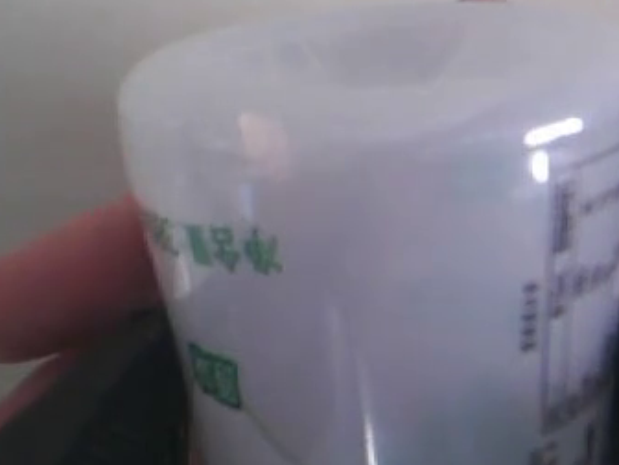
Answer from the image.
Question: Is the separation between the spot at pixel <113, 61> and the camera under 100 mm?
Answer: no

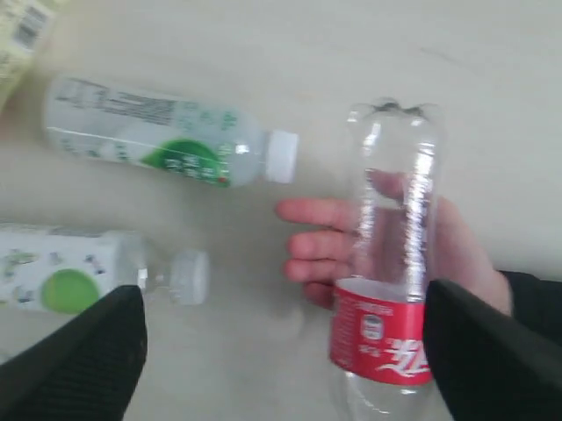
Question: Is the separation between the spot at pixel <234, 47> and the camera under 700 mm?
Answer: yes

